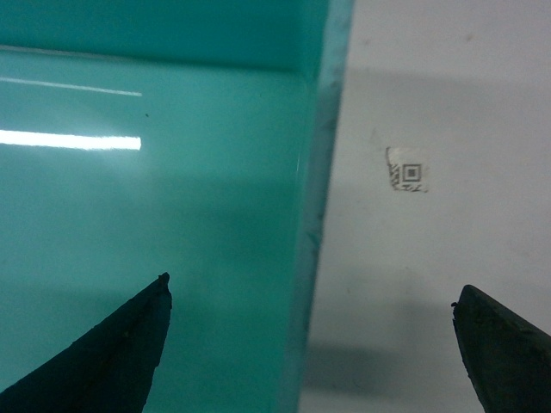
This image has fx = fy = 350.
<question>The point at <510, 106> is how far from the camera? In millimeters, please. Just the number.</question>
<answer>145</answer>
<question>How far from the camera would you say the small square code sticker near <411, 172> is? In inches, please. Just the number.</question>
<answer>5.9</answer>
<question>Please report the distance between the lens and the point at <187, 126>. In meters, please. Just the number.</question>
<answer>0.155</answer>
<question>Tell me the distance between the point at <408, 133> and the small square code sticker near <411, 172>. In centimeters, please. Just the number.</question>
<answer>1.7</answer>
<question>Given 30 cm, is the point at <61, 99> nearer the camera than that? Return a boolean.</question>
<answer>true</answer>
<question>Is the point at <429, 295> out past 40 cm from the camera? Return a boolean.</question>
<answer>false</answer>
